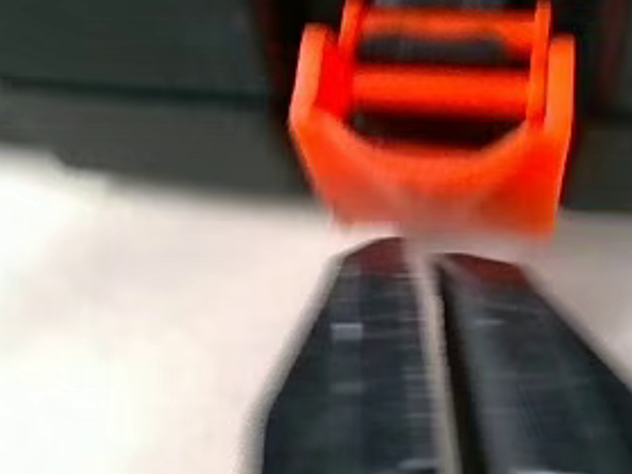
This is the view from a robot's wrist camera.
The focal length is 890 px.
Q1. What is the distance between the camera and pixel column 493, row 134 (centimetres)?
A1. 10.1cm

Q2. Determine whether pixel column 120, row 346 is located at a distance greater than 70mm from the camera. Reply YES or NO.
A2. YES

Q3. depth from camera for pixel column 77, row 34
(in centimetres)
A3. 10.4cm

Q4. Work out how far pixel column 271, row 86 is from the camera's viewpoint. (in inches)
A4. 4.1in

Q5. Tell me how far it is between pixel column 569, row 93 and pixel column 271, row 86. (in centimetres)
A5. 3.4cm

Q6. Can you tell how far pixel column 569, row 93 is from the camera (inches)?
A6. 3.5in

